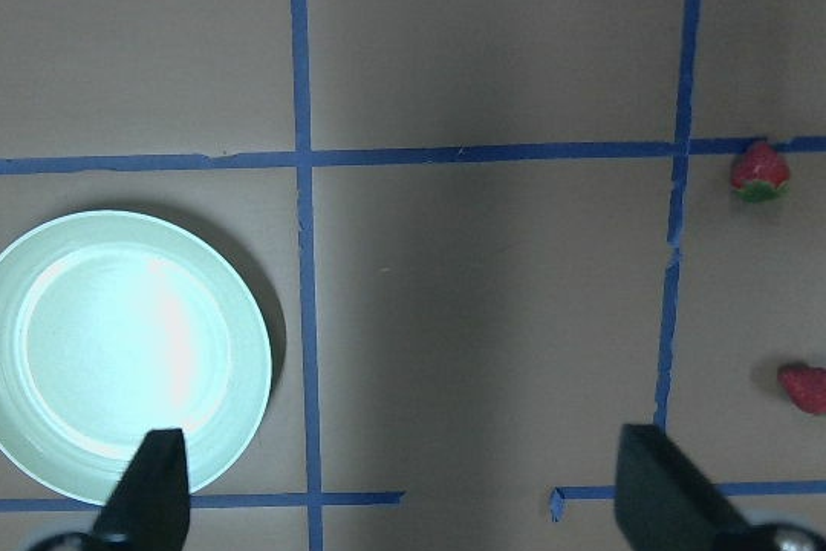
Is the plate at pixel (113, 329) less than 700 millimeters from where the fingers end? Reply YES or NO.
YES

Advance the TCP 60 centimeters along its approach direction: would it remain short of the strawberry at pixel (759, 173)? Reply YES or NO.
NO

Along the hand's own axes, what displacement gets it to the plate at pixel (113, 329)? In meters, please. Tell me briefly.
Move 0.173 meters left, 0.062 meters down and 0.301 meters forward.

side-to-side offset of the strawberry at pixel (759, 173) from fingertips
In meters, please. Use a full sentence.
With respect to the gripper tips, the lateral displacement of the strawberry at pixel (759, 173) is 0.227 meters right.

